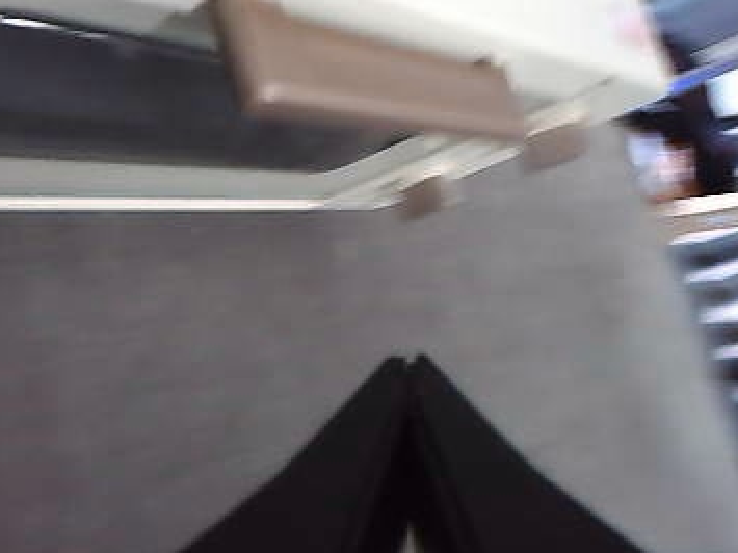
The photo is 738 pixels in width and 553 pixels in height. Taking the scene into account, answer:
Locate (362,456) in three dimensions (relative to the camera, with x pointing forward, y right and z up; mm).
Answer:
(101, -1, -19)

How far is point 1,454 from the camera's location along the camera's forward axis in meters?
0.34

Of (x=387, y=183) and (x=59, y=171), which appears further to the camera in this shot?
(x=387, y=183)

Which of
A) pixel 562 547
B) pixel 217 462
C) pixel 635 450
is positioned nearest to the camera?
pixel 562 547

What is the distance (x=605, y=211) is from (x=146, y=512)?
59.3cm

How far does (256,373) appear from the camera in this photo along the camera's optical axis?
17.89 inches

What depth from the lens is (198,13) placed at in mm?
217

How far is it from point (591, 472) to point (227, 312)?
1.169 feet

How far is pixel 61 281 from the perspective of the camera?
1.251 ft

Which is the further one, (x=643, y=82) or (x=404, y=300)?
(x=404, y=300)

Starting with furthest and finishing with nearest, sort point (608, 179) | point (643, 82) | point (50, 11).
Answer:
1. point (608, 179)
2. point (643, 82)
3. point (50, 11)

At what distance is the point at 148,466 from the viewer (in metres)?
0.39

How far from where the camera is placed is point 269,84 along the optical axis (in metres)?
0.21

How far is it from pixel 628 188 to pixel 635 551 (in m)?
0.89

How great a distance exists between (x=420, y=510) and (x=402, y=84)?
0.16 metres

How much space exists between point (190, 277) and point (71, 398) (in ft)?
0.28

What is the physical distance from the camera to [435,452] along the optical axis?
0.336ft

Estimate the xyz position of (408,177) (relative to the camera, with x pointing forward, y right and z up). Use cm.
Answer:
(44.8, 1.9, 4.7)

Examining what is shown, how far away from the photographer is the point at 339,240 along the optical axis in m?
0.54

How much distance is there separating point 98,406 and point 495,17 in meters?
0.22

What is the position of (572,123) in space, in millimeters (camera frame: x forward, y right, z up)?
(411, 90, 68)

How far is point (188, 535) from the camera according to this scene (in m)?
0.40

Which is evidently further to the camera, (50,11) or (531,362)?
(531,362)
